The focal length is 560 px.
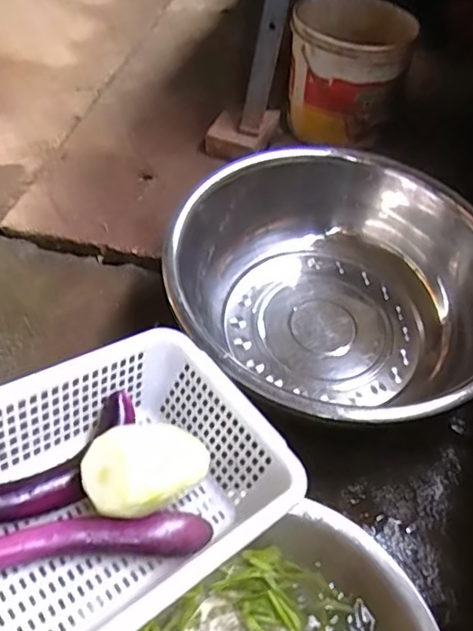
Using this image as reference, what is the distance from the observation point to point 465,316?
0.699 metres

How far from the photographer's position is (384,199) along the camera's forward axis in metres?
0.837

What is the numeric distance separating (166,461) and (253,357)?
0.400 m

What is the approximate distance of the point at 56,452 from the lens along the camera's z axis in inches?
20.91

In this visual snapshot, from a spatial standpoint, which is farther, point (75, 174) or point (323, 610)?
point (75, 174)

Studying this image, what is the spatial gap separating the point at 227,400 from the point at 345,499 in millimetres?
286

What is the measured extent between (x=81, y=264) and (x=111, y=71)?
0.647 metres

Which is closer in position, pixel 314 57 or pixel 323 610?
pixel 323 610

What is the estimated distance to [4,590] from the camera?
1.433 ft

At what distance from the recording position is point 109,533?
18.34 inches

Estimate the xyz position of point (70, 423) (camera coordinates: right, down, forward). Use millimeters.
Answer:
(-157, 102, 529)

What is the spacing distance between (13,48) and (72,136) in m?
0.385

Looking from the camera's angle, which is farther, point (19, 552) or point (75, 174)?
point (75, 174)

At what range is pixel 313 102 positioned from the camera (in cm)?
110.0

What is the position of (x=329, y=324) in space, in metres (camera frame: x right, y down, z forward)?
(0.148, 0.014, 0.893)

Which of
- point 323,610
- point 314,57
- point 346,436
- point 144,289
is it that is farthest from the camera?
point 314,57

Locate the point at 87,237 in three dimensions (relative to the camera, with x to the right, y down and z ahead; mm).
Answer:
(-271, -142, 1019)

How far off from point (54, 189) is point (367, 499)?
2.505 ft

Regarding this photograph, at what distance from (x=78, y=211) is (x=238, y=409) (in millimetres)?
639

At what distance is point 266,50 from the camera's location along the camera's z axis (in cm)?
100.3

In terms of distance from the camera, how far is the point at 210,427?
549 mm

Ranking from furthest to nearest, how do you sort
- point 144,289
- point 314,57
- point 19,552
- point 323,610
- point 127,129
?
1. point 127,129
2. point 314,57
3. point 144,289
4. point 323,610
5. point 19,552

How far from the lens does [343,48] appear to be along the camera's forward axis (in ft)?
3.289
